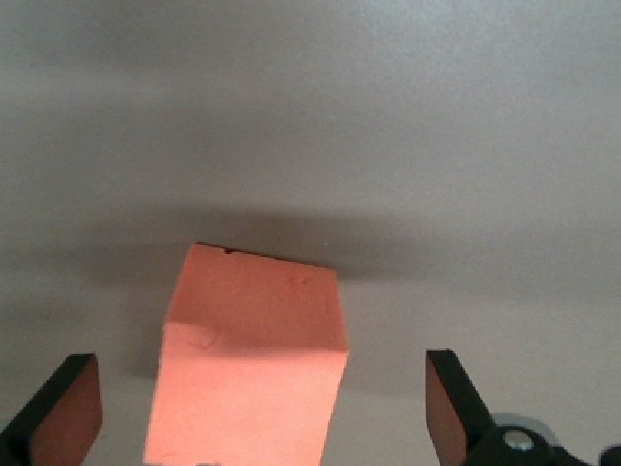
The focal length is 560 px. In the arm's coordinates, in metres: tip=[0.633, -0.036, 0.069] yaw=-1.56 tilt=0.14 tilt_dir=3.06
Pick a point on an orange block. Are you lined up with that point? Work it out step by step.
Orange block: at (251, 383)
Spot straight below the gripper: (273, 275)
Offset right in the image ≈ -0.006 m
Offset up in the image ≈ -0.022 m
Image right, in the arm's axes = (cos(yaw), sin(yaw)) = (cos(-1.56), sin(-1.56)) = (0.011, -1.000)
Image up, in the arm's axes = (-sin(yaw), cos(yaw)) = (1.000, 0.011)
Move = offset right * image right + offset up * image up = -0.006 * (0.011, -1.000) + (-0.022) * (1.000, 0.011) = (-0.022, 0.006) m
Target = tip + move = (0.633, -0.036) + (-0.022, 0.006) = (0.611, -0.030) m
Distance to move = sqrt((-0.022)^2 + 0.006^2) = 0.023 m
Lined up (within 0.02 m)? 0.023 >= 0.02, so no
